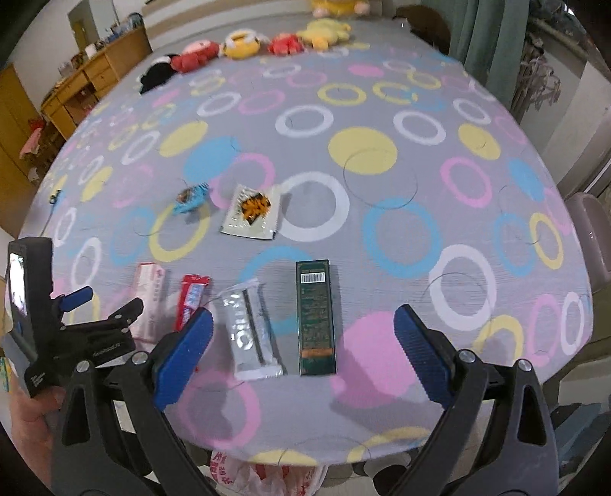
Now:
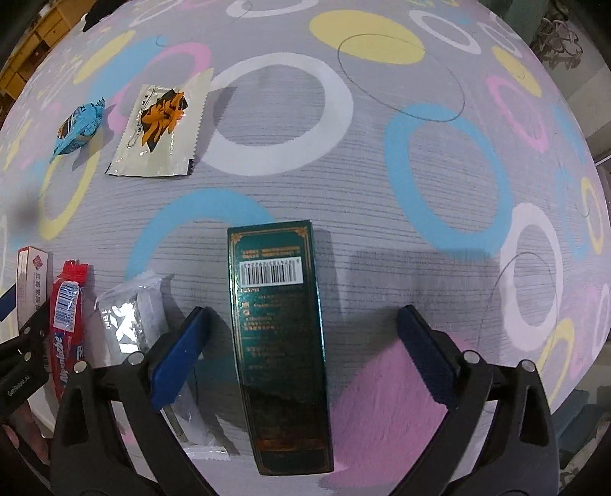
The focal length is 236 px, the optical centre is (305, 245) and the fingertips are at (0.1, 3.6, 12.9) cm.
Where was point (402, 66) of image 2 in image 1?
[379, 175]
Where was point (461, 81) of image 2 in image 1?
[418, 174]
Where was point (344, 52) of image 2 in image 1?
[347, 170]
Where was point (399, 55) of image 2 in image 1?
[379, 165]
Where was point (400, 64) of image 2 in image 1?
[378, 173]
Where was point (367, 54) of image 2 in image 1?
[360, 169]
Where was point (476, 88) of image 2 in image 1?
[430, 176]
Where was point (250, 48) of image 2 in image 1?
[296, 165]
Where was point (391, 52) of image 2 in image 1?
[374, 164]
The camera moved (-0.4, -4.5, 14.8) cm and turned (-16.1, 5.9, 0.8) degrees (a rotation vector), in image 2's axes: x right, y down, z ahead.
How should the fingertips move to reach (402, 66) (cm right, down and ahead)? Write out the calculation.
Same point in image 1: (379, 175)
Lens distortion: too large to triangulate
Estimated depth: about 13.5 cm
Right of the camera: about 7.7 cm
Down from the camera: about -14.2 cm
From the fingertips = (right, down, depth) - fingertips = (7.7, -14.2, 13.5) - (0.1, 3.6, 12.9) = (7.6, -17.8, 0.6) cm
Would closing now pinch that exact spot? no
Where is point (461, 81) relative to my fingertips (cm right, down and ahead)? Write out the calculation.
Same point in image 1: (418, 174)
Lens distortion: too large to triangulate
Estimated depth: about 13.7 cm
Right of the camera: about 14.1 cm
Down from the camera: about -14.8 cm
From the fingertips = (right, down, depth) - fingertips = (14.1, -14.8, 13.7) - (0.1, 3.6, 12.9) = (14.0, -18.4, 0.8) cm
Would closing now pinch that exact spot? no
